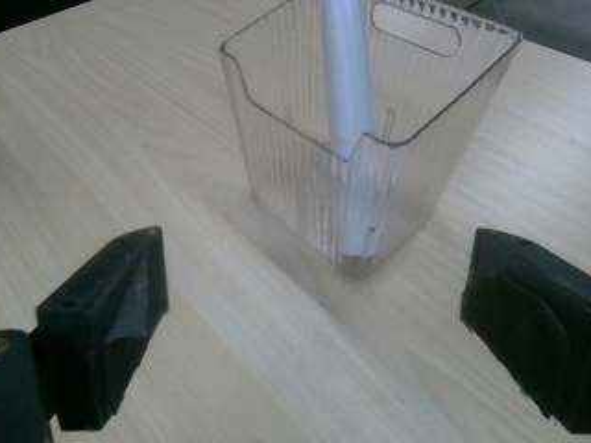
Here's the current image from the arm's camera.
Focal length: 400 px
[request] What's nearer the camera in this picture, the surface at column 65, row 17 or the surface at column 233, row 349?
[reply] The surface at column 233, row 349
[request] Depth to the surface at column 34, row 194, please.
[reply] Approximately 0.270 meters
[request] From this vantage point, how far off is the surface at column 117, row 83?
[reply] Approximately 0.352 meters
